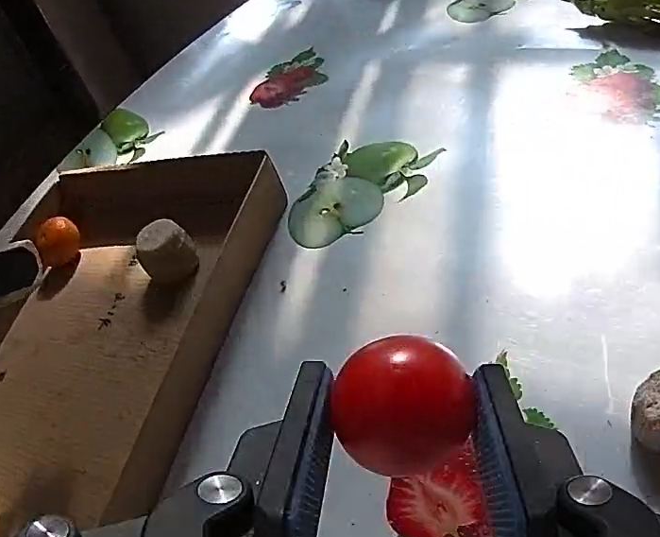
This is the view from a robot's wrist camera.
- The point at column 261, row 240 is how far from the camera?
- Somewhere near 316 mm.
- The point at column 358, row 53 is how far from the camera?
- Somewhere near 448 mm.
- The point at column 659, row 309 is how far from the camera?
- Somewhere near 211 mm.
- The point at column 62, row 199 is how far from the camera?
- Somewhere near 403 mm.
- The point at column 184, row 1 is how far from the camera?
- Somewhere near 1697 mm.
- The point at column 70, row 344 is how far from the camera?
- Somewhere near 328 mm.
